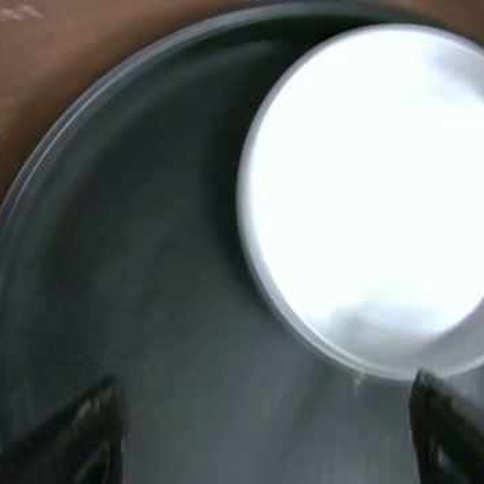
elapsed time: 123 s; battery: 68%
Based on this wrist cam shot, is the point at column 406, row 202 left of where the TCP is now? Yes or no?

No.

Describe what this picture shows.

A round white container sits in a larger round, dark container on a brown surface, with dark gripper fingers at the bottom corners.

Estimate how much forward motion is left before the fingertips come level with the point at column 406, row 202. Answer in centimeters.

16.9 cm.

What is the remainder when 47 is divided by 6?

The remainder is 5

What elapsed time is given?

The elapsed time given is 123 s.

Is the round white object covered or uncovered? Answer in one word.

Uncovered

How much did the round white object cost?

The photo can't tell me its price.

